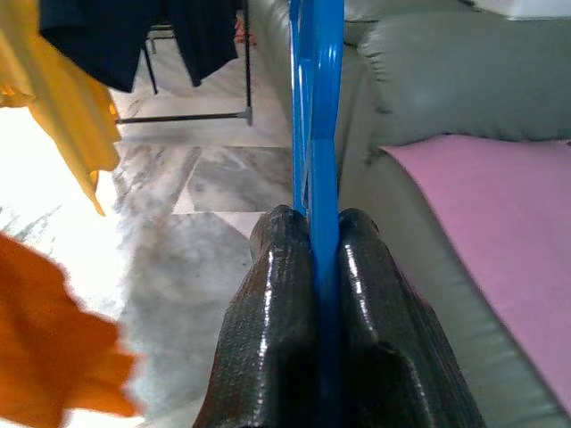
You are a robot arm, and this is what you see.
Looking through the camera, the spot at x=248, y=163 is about 119 centimeters away.
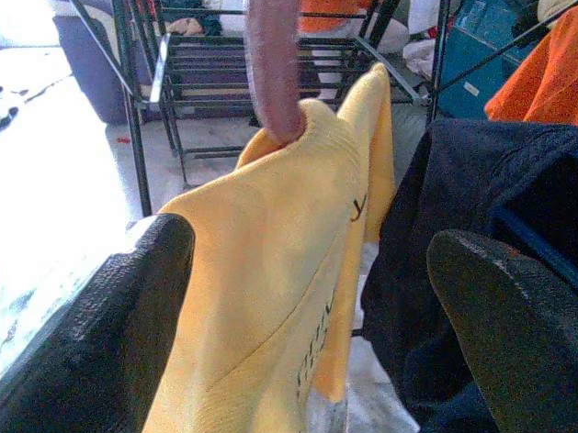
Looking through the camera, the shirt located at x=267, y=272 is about 13 centimeters away.
